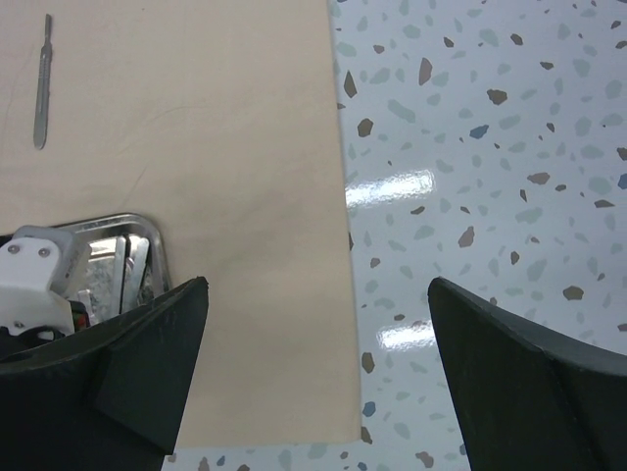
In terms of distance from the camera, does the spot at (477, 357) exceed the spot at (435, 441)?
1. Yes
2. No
2.
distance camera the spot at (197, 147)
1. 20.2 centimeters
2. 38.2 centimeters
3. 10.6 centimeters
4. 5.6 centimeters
2.
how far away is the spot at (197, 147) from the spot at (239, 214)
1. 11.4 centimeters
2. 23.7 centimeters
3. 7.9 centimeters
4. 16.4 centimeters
3.
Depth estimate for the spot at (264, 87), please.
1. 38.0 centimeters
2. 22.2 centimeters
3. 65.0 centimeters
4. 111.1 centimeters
1.
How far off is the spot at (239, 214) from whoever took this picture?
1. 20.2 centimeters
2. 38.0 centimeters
2.
